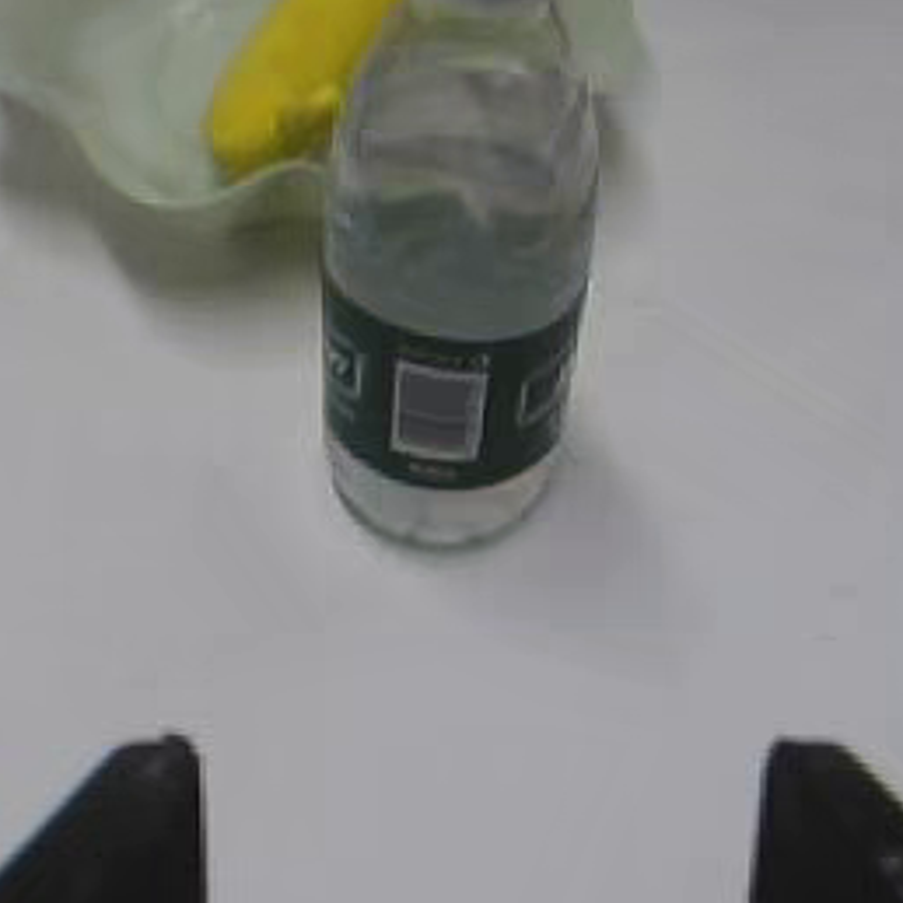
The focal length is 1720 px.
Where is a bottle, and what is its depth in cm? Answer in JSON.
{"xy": [456, 222], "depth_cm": 34.6}
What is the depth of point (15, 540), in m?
0.420
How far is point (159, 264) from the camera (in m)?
0.483
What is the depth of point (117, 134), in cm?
50.7
